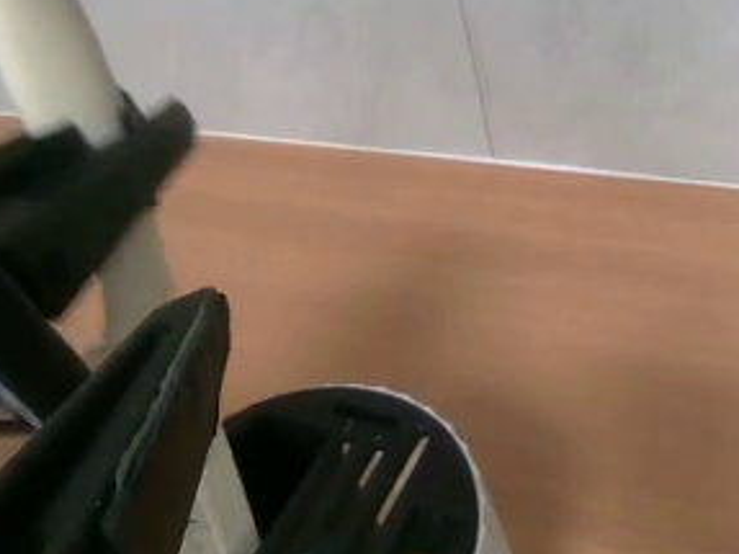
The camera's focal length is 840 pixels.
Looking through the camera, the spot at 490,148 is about 80cm away.
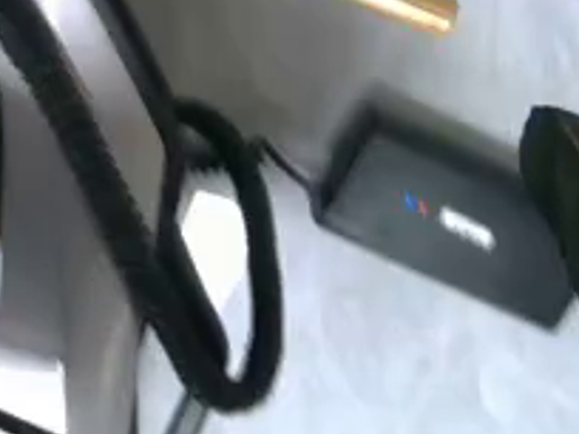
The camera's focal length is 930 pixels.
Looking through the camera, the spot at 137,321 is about 54cm away.
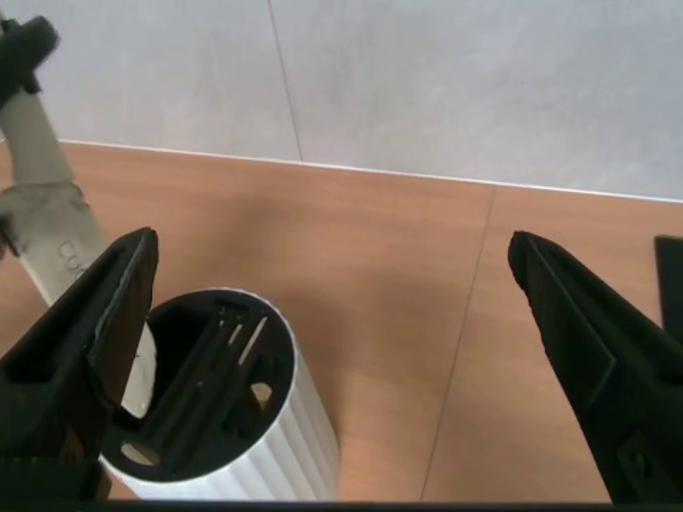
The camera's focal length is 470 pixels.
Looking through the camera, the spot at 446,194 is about 71cm away.
